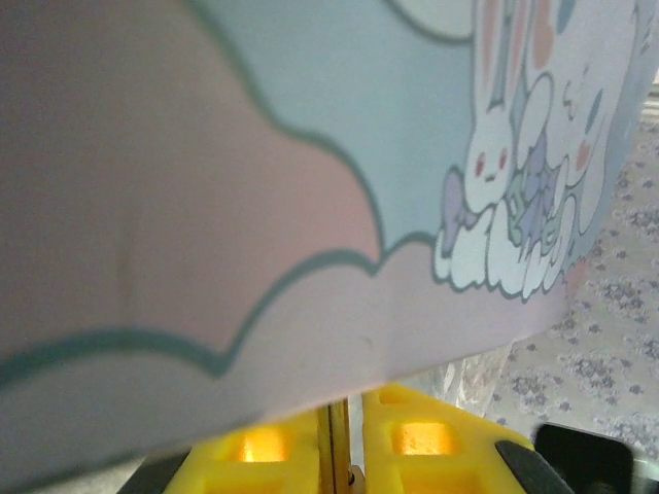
Prompt: Depth to point (402, 414), please. Measure in cm. Round it.
Response: Approx. 7 centimetres

Prompt: Depth to point (512, 391), please. Measure in cm. Round it.
Response: Approx. 58 centimetres

Prompt: Depth to point (576, 362), please. Measure in cm. Round it.
Response: Approx. 56 centimetres

Prompt: Depth to point (236, 440), please. Measure in cm. Round it.
Response: Approx. 6 centimetres

Prompt: Depth to point (619, 466), please. Measure in cm. Round it.
Response: Approx. 16 centimetres

Prompt: Depth to point (610, 402), please. Measure in cm. Round it.
Response: Approx. 53 centimetres

Prompt: From point (418, 394), how far is point (236, 440)? Measure in cm. Round it.
Response: Approx. 4 centimetres

